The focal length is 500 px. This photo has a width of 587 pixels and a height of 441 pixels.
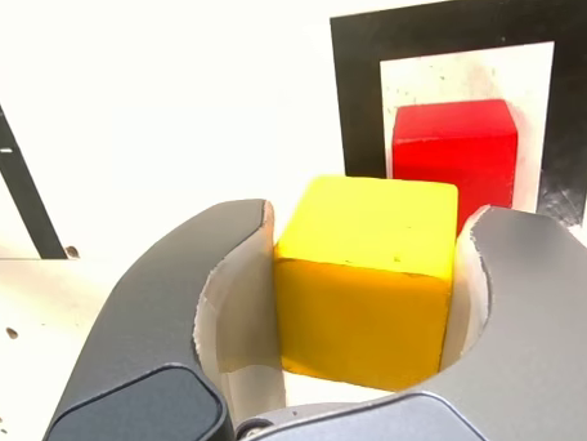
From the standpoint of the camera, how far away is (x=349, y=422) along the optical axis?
5.9cm

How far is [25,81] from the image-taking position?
0.242 m

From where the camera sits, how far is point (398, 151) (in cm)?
17.6

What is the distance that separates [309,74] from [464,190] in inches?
3.12

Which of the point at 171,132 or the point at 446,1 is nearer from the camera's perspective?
the point at 446,1

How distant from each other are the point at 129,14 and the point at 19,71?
0.068m

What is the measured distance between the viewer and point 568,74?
19.0 centimetres

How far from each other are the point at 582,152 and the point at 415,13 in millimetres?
85

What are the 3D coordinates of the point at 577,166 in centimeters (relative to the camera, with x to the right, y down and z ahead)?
(11.2, -2.1, 20.4)

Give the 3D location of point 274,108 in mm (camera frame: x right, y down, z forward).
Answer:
(-8, -48, 220)

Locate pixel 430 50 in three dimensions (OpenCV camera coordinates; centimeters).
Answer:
(5.2, -6.4, 19.6)

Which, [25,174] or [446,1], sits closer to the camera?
[446,1]

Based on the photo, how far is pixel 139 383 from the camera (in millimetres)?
71

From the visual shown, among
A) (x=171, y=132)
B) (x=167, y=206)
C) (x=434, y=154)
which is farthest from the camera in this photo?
(x=167, y=206)

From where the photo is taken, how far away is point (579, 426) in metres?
0.057

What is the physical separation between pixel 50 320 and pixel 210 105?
0.645 feet

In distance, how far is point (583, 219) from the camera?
0.701ft

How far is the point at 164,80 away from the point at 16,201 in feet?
0.411

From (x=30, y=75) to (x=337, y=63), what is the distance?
14.8 centimetres

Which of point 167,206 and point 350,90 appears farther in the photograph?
point 167,206

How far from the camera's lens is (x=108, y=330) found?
0.081m

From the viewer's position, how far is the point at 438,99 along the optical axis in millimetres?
204

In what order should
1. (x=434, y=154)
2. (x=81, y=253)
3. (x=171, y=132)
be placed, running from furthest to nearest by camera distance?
(x=81, y=253), (x=171, y=132), (x=434, y=154)
